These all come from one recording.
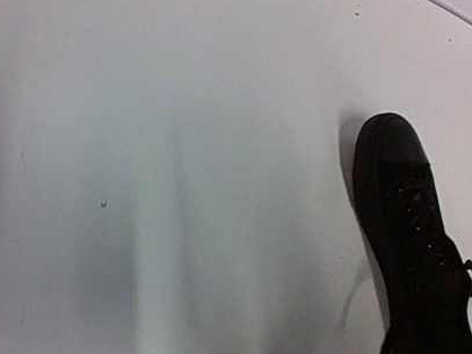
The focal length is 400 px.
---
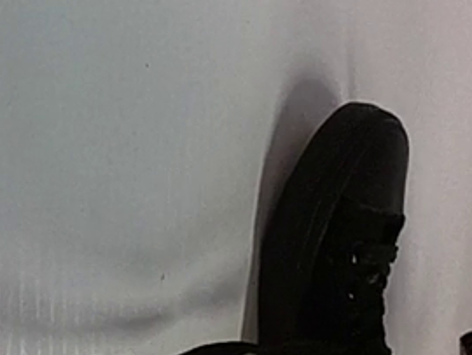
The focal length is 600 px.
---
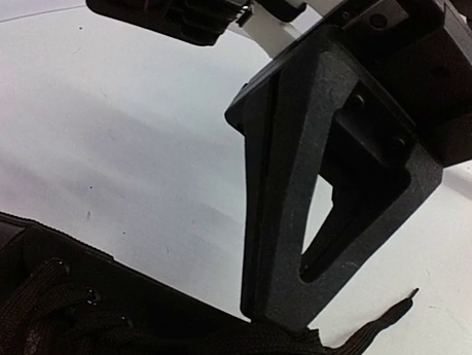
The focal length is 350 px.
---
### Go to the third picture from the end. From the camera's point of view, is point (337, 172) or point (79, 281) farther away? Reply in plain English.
Point (337, 172) is the more distant one.

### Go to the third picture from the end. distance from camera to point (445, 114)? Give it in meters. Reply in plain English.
I'd estimate 0.450 meters.

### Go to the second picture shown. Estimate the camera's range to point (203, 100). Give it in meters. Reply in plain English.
The depth is 0.242 meters.

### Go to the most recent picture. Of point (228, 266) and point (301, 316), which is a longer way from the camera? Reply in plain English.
Looks like point (228, 266).

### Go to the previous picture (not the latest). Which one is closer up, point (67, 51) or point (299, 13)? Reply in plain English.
The closer one is point (67, 51).

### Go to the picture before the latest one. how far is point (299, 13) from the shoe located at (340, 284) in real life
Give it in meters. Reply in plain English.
About 0.134 meters, straight-line.

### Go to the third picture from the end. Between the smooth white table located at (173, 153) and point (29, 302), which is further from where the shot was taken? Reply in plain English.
The smooth white table located at (173, 153), by depth.

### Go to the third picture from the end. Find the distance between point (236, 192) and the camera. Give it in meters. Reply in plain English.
Looks like 0.283 meters.

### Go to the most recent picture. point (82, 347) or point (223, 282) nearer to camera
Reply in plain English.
Point (82, 347) is nearer the lens.

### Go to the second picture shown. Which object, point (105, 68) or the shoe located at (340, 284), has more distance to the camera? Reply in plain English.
It would be the shoe located at (340, 284).

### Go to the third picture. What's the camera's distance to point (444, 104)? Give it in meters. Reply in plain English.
Estimated at 0.098 meters.

